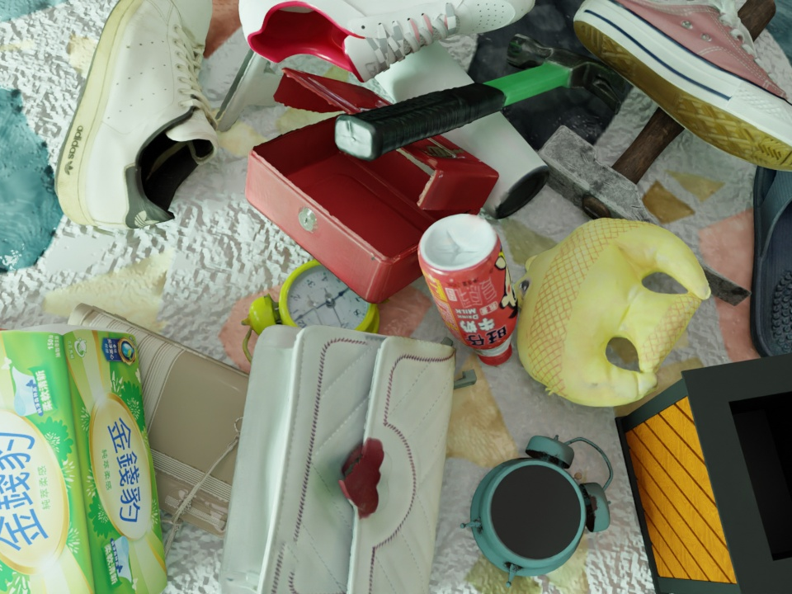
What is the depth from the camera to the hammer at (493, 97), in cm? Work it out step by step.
Opposite edges: (335, 143), (629, 84)
True span across the view ≈ 23.1 cm
Apparent span = √((629 - 335)² + (143 - 84)²) = 300 px
Focal length ≈ 760 px
Distance = focal length · true span / apparent span = 760 · 23.1 / 300 = 58.5 cm
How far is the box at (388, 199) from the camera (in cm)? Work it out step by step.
Opposite edges: (279, 84), (479, 212)
True span across the view ≈ 19.0 cm
Apparent span = √((479 - 279)² + (212 - 84)²) = 237 px
Distance = focal length · true span / apparent span = 760 · 19.0 / 237 = 60.9 cm
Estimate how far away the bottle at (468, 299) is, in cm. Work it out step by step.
Opposite edges: (446, 216), (496, 366)
True span across the view ≈ 12.1 cm
Apparent span = √((496 - 446)² + (366 - 216)²) = 158 px
Distance = focal length · true span / apparent span = 760 · 12.1 / 158 = 58.2 cm
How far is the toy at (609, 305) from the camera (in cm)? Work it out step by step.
Opposite edges: (516, 292), (711, 292)
True span across the view ≈ 15.7 cm
Apparent span = 711 - 516 = 195 px
Distance = focal length · true span / apparent span = 760 · 15.7 / 195 = 61.2 cm
